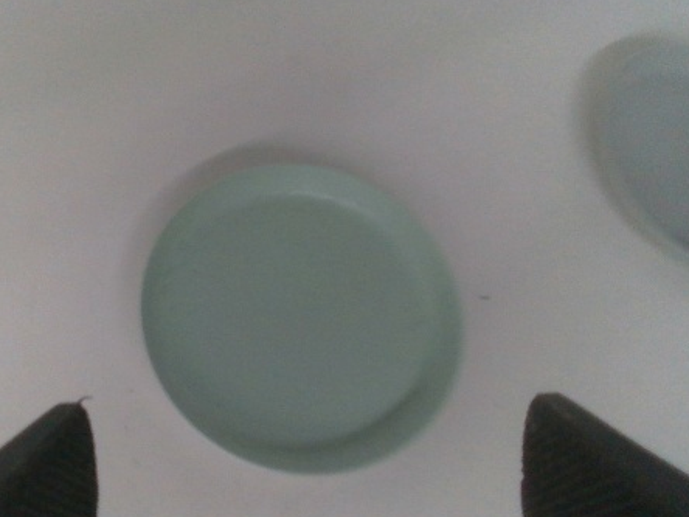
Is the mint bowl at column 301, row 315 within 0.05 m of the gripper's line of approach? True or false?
False.
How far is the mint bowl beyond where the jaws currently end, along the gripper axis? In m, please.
0.273 m.
